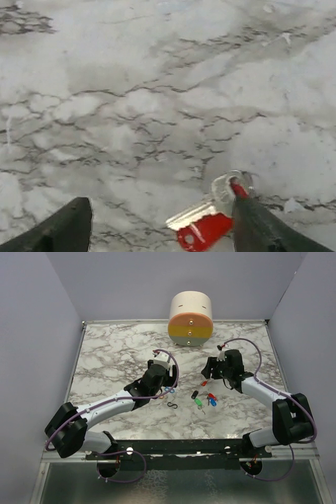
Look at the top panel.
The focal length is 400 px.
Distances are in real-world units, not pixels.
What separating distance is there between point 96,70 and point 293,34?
0.399ft

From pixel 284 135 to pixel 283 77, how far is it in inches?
1.26

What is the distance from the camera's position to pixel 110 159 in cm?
24.9

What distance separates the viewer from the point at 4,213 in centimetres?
27.4

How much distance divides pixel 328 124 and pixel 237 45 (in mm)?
67

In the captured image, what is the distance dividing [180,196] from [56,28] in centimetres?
14.0

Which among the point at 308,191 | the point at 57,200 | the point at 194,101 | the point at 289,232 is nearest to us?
the point at 289,232

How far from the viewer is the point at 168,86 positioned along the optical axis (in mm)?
240

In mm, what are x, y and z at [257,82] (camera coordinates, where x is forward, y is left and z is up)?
(222, -50, 24)

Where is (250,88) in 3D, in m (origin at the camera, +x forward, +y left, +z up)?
(0.223, -0.046, 0.021)

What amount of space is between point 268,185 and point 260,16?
3.69 inches

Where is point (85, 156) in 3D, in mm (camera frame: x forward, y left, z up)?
(256, 52, -20)

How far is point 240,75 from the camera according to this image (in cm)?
22.5

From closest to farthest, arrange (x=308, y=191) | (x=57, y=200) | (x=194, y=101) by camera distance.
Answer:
(x=308, y=191) → (x=194, y=101) → (x=57, y=200)

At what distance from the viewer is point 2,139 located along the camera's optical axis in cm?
28.0

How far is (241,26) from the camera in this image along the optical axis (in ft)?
0.748

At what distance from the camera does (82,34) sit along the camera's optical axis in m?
0.265

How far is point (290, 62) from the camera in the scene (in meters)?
0.216

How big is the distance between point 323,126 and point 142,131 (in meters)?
0.104

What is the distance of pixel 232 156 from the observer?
0.222m

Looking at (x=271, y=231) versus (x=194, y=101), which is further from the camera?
(x=194, y=101)

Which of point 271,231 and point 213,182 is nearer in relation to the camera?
point 271,231

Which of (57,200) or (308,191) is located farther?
(57,200)
